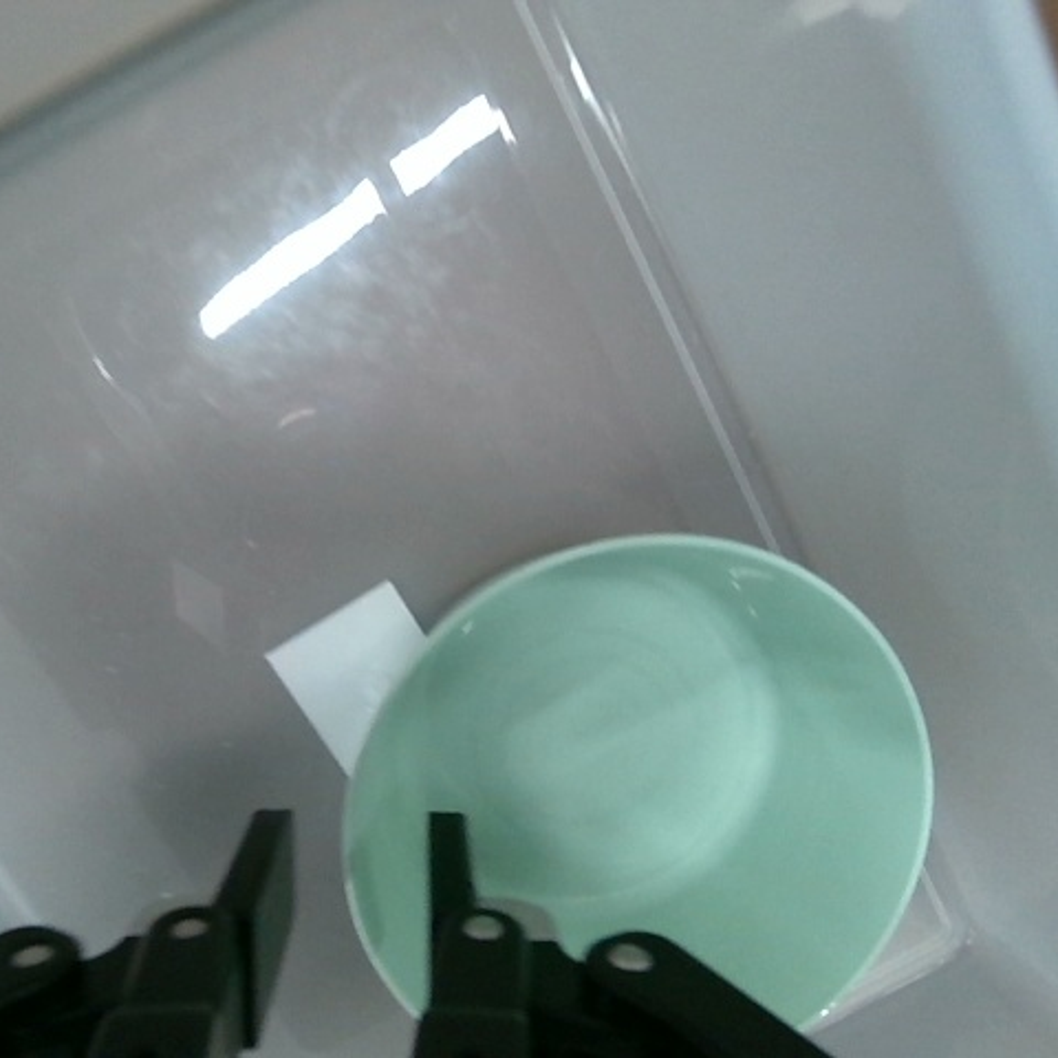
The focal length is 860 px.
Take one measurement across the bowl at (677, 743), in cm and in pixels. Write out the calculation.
Physical size ≈ 11.6 cm
Edges: (355, 767), (930, 787)
Size in the image = sqrt((930 - 355)^2 + (787 - 767)^2) = 575 px
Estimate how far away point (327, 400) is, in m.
0.194
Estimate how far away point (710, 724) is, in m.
0.208
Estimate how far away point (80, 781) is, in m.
0.205
